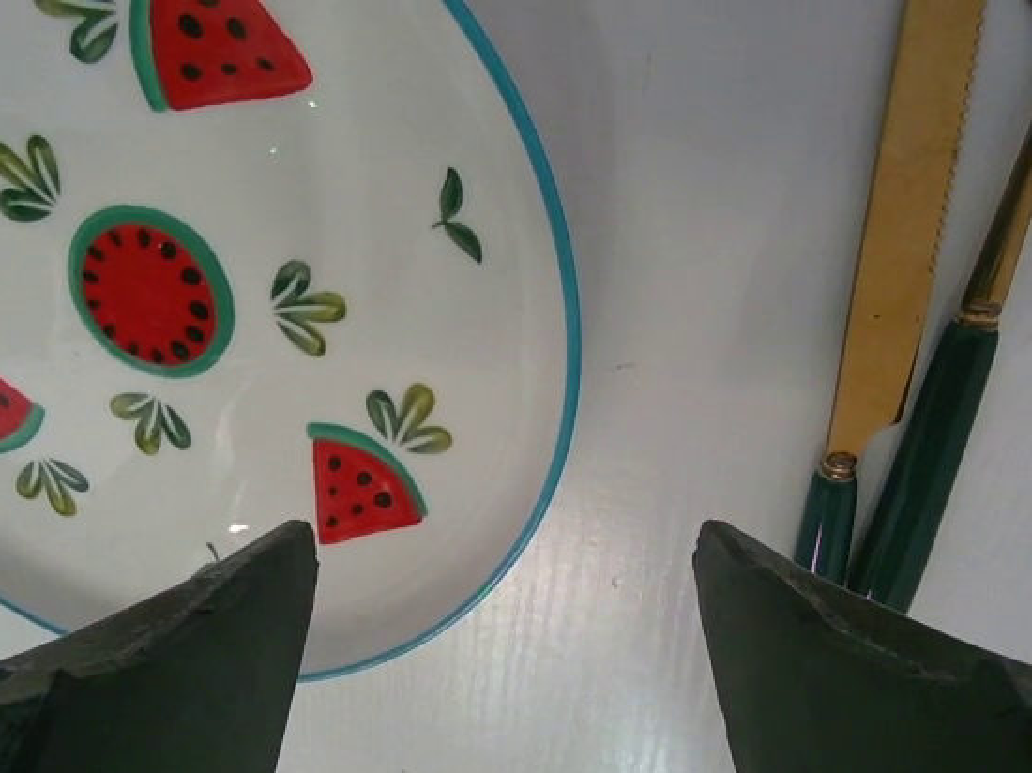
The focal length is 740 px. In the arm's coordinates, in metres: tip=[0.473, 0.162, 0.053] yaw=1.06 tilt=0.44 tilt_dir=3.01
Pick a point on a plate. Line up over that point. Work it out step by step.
Plate: pixel (241, 282)
Spot straight below the gripper: (529, 449)
Offset right in the picture ≈ -0.068 m
Offset up in the picture ≈ 0.039 m
Picture right, in the arm's axes = (cos(yaw), sin(yaw)) = (cos(1.06), sin(1.06)) = (0.489, 0.872)
Picture up, in the arm's axes = (-sin(yaw), cos(yaw)) = (-0.872, 0.489)
Move = offset right × picture right + offset up × picture up = -0.068 × (0.489, 0.872) + 0.039 × (-0.872, 0.489) = (-0.067, -0.040) m
Target = tip + move = (0.473, 0.162) + (-0.067, -0.040) = (0.406, 0.122) m
Distance to move = √((-0.067)² + (-0.040)²) = 0.078 m
Lined up already (within 0.02 m)? 0.078 ≥ 0.02, so no
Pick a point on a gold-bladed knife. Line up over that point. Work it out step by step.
Gold-bladed knife: pixel (939, 29)
Spot straight below the gripper: (529, 449)
Offset right in the picture ≈ 0.072 m
Offset up in the picture ≈ 0.091 m
Picture right, in the arm's axes = (cos(yaw), sin(yaw)) = (cos(1.06), sin(1.06)) = (0.489, 0.872)
Picture up, in the arm's axes = (-sin(yaw), cos(yaw)) = (-0.872, 0.489)
Move = offset right × picture right + offset up × picture up = 0.072 × (0.489, 0.872) + 0.091 × (-0.872, 0.489) = (-0.044, 0.107) m
Target = tip + move = (0.473, 0.162) + (-0.044, 0.107) = (0.429, 0.269) m
Distance to move = √((-0.044)² + 0.107²) = 0.116 m
Lined up already (within 0.02 m)? 0.116 ≥ 0.02, so no
